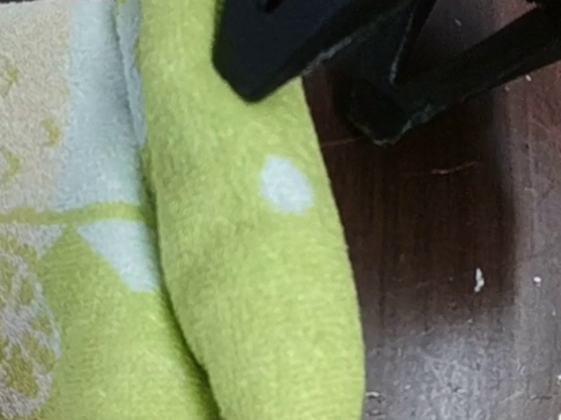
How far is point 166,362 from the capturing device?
85 mm

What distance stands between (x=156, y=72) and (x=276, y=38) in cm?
2.8

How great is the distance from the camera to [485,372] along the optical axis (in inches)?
4.26

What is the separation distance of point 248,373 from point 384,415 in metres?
0.05

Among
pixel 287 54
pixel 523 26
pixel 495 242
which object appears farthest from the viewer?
pixel 495 242

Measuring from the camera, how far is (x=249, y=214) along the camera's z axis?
7.4 cm

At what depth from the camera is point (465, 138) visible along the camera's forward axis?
0.419 ft

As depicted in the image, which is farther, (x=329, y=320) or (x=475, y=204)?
(x=475, y=204)

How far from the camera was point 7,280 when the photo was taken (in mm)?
95

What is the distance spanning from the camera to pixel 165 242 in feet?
0.27

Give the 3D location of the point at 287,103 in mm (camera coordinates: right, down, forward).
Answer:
(1, -20, 82)

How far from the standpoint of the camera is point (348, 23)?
0.06 m

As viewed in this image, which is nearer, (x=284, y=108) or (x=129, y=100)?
(x=284, y=108)

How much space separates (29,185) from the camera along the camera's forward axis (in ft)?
0.33

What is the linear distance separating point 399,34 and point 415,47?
26 millimetres

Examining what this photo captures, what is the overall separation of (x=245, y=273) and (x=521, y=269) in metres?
0.09

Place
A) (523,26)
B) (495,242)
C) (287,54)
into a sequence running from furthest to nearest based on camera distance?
(495,242), (523,26), (287,54)

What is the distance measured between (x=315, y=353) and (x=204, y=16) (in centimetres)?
6.5

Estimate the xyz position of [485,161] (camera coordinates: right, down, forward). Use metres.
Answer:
(0.061, -0.015, 0.126)

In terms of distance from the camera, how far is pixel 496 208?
0.12 meters

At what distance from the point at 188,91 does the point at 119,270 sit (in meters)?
0.04

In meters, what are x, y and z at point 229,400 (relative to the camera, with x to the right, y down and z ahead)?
(-0.009, 0.031, 0.070)

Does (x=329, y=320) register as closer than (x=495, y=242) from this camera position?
Yes
